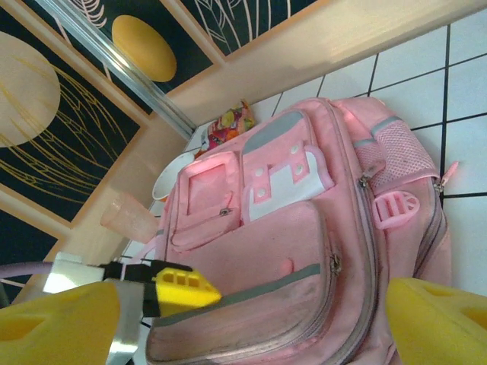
left/right shift for the bag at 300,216	right: 2.1 in
left or right from the fingertips to the pink buckle at 394,207	right
camera-to-pink buckle at 394,207 distance	10.4 in
fingertip plane to the bag	7.2 in
